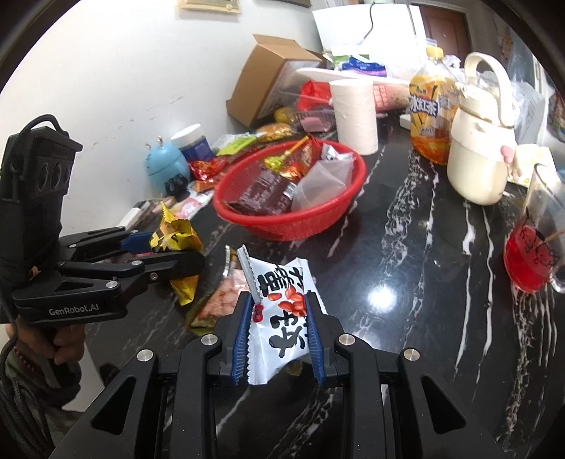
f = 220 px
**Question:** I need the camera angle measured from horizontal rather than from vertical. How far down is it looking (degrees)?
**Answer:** 42°

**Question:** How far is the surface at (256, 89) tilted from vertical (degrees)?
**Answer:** 1°

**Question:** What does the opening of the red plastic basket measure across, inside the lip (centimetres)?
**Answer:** 16.1 cm

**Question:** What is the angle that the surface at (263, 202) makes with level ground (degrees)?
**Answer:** 31°

